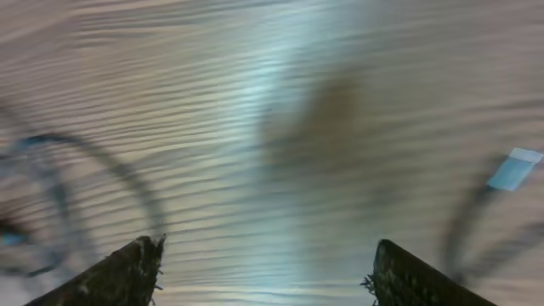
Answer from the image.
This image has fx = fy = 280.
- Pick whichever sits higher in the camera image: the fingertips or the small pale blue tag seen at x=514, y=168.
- the small pale blue tag seen at x=514, y=168
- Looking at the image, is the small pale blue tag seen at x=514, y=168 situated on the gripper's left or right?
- right
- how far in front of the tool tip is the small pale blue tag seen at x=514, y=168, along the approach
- approx. 0.079 metres
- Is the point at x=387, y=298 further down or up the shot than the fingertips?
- down
